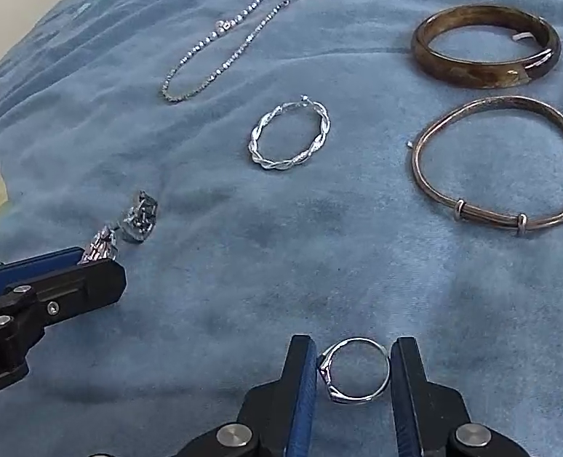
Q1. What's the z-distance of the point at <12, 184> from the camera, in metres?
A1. About 0.297 metres from the camera.

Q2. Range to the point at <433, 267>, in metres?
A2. Close to 0.139 metres.

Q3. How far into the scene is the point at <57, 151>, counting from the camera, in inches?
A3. I'd say 11.4 inches.

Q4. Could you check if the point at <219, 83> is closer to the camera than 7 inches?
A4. no

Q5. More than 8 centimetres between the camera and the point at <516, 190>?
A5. yes

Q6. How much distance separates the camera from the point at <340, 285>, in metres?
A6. Roughly 0.149 metres.

